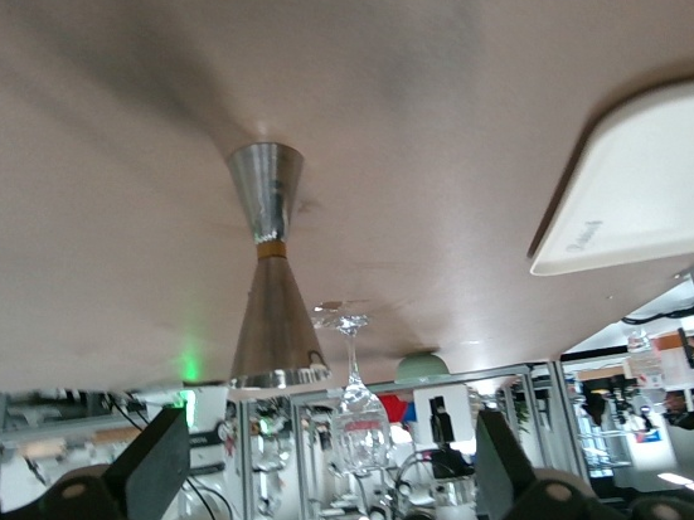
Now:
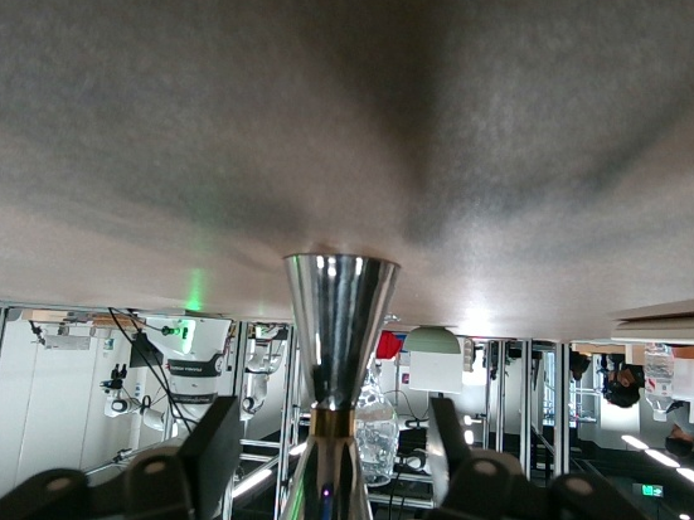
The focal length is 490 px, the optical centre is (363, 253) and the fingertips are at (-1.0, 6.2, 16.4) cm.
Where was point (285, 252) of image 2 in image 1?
[226, 151]
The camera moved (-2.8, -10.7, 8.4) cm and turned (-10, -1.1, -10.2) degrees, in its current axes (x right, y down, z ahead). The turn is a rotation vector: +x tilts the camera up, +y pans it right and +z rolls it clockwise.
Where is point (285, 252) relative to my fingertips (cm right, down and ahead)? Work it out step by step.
In image 1: (226, 151)
Lens distortion: small
Corrected for the turn = (226, 151) rotated by (10, 1.1, 10.2) degrees = (258, 35)
Parallax in y = 35 - 252 = -217 px
Pixels from centre = 35 - 253 = -218 px
Depth = (focal length · move down - pixels from centre · move ahead) / parallax = (490 · (-10.7) - (-218) · 8.4) / (-217) = (-5243 - (-1831.2)) / (-217) = -3411.8 / (-217) = 15.7 cm
Right of the camera = (x - centre x) · depth / focal length = (285 - 363) · 15.7 / 490 = -2.5 cm
Down from the camera = (y - centre y) · depth / focal length = (252 - 253) · 15.7 / 490 = 0.0 cm
From the fingertips = (right, down, depth) - fingertips = (-2.5, 0.0, 15.7) - (-1.0, 6.2, 16.4) = (-1.5, -6.2, -0.7) cm
Between the fingers? no
